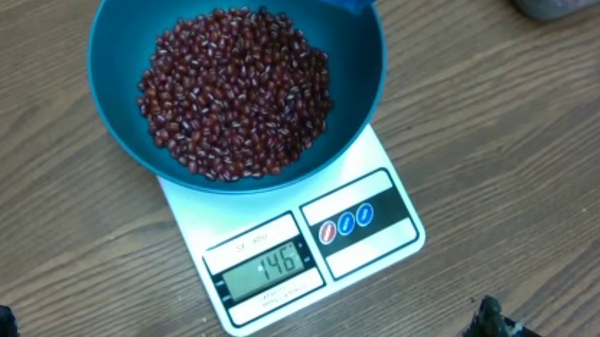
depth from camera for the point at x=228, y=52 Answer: Somewhere near 30.9cm.
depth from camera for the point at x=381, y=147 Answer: Somewhere near 34.3cm.
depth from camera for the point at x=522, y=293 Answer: Somewhere near 34.8cm.
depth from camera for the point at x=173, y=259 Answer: Somewhere near 32.7cm.
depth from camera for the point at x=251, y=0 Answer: Somewhere near 32.7cm.
